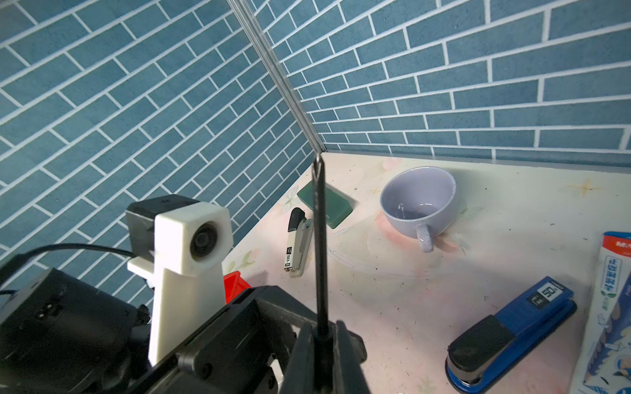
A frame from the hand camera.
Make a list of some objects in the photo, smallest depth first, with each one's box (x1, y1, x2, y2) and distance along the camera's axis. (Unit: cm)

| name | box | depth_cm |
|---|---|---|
| blue stapler | [445, 277, 577, 394] | 21.4 |
| purple mug | [380, 166, 457, 252] | 42.3 |
| white and black stapler | [284, 207, 313, 277] | 52.6 |
| green sponge | [297, 182, 352, 229] | 53.5 |

